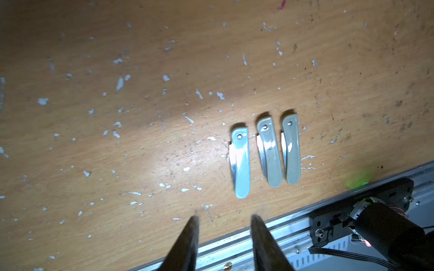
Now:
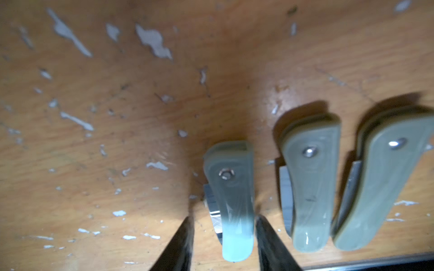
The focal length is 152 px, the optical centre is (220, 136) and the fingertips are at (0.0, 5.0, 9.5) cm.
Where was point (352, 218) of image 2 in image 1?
[288, 164]
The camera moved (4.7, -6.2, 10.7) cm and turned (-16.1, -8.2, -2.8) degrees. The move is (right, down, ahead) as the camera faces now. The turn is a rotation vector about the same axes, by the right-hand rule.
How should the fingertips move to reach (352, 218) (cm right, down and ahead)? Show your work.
In image 1: (288, 164)
Lens distortion: small
Corrected for the turn = (288, 164) rotated by (16.1, 8.2, 2.8) degrees = (314, 125)
Shift in y = 125 - 218 = -93 px
Pixels from centre = 125 - 136 = -11 px
Depth = (focal length * move down - pixels from centre * move ahead) / shift = (152 * (-6.2) - (-11) * 10.7) / (-93) = (-942.4 - (-117.7)) / (-93) = -824.7 / (-93) = 8.9 cm
Right of the camera ~ 7.7 cm
Down from the camera ~ 4.5 cm
From the fingertips = (right, down, depth) - fingertips = (7.7, 4.5, 8.9) - (0.0, 5.0, 9.5) = (7.7, -0.5, -0.6) cm
If I closed now, would that point be between the fingertips? no
